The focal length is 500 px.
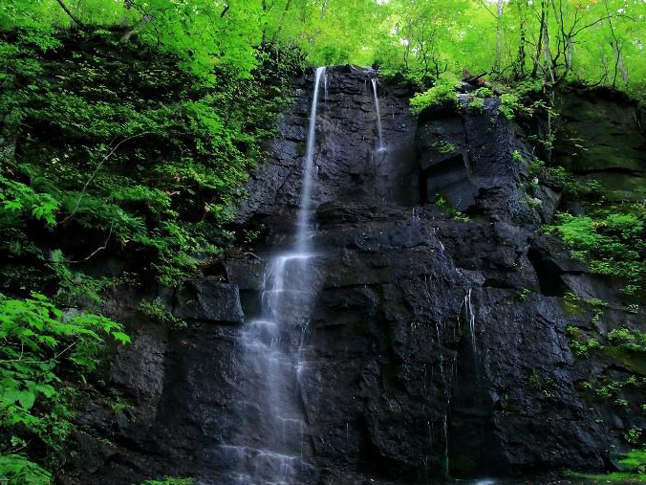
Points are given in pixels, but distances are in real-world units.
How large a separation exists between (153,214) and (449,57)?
36.5ft

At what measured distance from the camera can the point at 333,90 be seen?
14.1 m

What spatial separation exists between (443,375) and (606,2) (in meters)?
12.1

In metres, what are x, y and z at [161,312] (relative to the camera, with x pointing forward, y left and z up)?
(7.92, 2.48, -1.08)

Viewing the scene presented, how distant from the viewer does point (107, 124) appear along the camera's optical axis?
999 centimetres

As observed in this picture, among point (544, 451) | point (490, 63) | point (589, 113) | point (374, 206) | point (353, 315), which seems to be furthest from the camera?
point (490, 63)

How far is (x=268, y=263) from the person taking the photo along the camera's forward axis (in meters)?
9.10

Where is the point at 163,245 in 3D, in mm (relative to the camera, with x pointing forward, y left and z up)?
(8446, 2613, -46)

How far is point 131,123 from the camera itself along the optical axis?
9890 millimetres

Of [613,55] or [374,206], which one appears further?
[613,55]

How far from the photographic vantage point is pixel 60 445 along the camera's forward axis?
5.98 metres

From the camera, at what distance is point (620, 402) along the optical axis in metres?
7.21

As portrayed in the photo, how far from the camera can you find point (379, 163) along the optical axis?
41.6ft

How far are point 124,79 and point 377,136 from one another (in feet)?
20.4

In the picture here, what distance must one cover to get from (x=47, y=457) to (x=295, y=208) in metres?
6.65

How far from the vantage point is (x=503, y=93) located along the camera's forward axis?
12011 mm

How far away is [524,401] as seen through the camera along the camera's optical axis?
23.7 feet

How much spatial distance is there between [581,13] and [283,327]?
1267cm

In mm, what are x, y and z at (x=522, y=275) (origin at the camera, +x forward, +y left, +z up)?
(8697, -3577, -599)

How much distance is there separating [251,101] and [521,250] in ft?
24.5

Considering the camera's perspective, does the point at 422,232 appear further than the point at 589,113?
No

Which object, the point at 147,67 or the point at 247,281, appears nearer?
the point at 247,281

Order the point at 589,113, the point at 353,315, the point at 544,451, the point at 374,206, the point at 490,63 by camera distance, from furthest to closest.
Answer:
1. the point at 490,63
2. the point at 589,113
3. the point at 374,206
4. the point at 353,315
5. the point at 544,451
